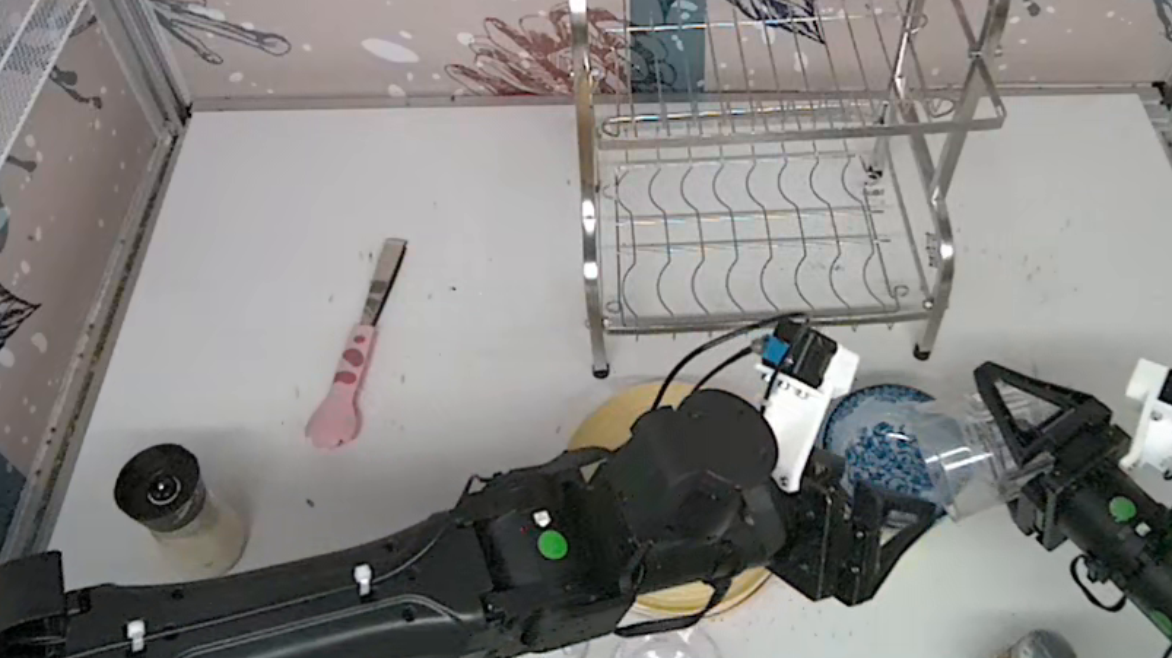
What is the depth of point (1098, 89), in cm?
128.5
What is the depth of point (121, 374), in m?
1.02
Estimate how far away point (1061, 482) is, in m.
0.67
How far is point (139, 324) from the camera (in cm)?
105.5
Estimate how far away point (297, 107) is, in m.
1.26
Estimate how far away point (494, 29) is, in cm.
121.6
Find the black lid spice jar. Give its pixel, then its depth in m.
(161, 486), 0.812 m
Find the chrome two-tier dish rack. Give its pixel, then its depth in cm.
(778, 148), 111.9 cm
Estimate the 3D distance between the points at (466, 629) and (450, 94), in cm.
85.1
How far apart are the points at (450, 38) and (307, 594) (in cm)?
83.0
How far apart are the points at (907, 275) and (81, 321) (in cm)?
83.9
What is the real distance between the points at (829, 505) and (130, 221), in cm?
91.1
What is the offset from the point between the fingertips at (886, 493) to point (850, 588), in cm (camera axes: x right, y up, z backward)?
-4.1, -3.0, 8.3
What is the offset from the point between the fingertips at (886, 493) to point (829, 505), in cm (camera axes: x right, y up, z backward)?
-5.5, 2.1, 9.5
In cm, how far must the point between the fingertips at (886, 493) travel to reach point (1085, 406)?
14.3
